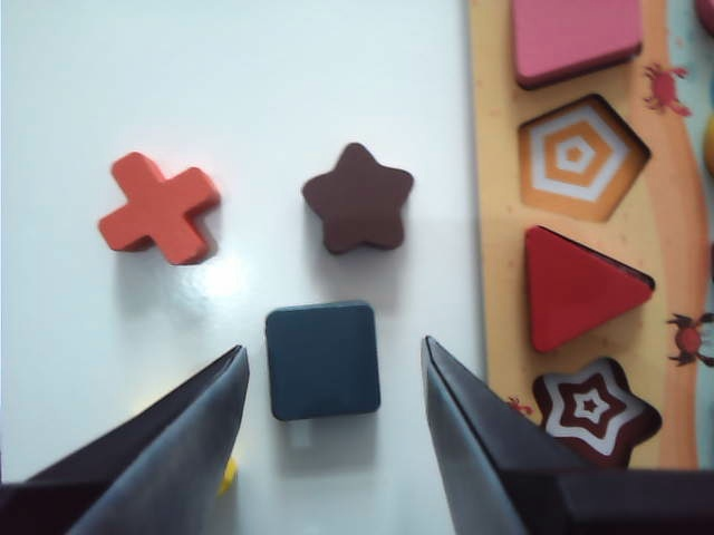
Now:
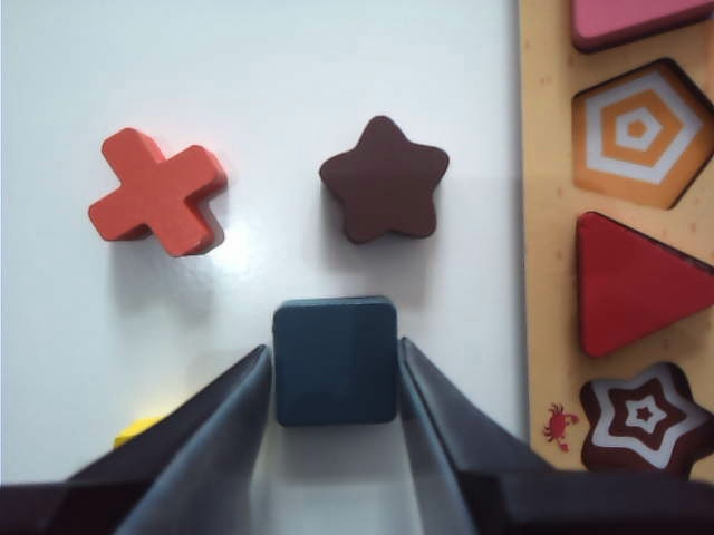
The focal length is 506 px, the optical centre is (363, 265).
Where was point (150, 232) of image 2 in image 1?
[152, 243]
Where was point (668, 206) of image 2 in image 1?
[602, 221]
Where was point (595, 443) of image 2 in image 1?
[549, 432]
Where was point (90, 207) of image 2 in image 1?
[100, 221]
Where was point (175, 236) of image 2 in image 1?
[175, 247]
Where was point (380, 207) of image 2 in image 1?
[355, 222]
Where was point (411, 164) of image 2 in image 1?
[381, 184]
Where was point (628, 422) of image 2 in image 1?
[577, 414]
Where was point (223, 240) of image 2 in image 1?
[217, 251]
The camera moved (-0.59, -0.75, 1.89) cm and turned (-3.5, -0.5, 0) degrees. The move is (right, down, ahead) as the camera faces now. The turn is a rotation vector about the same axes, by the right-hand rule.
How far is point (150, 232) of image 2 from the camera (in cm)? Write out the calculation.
Same point in image 1: (152, 243)
Lens distortion: small
Corrected for the turn = (152, 243) rotated by (3.5, 0.5, 0) degrees = (156, 212)
Parallax in y = 212 - 232 = -20 px
Pixels from centre = 212 - 265 = -53 px
Depth = (focal length * move down - pixels from centre * move ahead) / parallax = (506 * (-0.75) - (-53) * 1.89) / (-20) = (-379.5 - (-100.17)) / (-20) = -279.33 / (-20) = 14.0 cm
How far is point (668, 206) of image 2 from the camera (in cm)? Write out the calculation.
Same point in image 1: (602, 221)
Lens distortion: small
Corrected for the turn = (602, 221) rotated by (3.5, 0.5, 0) degrees = (609, 189)
Parallax in x = 609 - 668 = -59 px
Pixels from centre = 609 - 363 = 246 px
Depth = (focal length * move right - pixels from centre * move ahead) / parallax = (506 * (-0.59) - 246 * 1.89) / (-59) = (-298.54 - 464.94) / (-59) = -763.48 / (-59) = 12.9 cm
